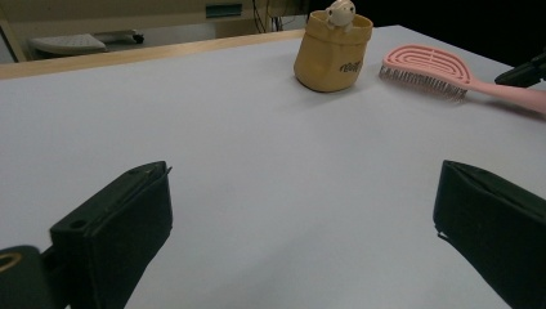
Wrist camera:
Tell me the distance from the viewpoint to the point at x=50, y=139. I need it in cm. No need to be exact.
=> approximately 23 cm
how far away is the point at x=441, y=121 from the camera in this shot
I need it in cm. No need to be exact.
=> approximately 32 cm
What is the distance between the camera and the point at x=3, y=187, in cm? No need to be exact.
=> approximately 19 cm
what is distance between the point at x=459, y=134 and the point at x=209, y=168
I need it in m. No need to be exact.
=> approximately 0.27 m
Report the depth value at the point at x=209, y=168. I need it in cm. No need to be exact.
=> approximately 22 cm
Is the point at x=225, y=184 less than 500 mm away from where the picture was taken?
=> yep
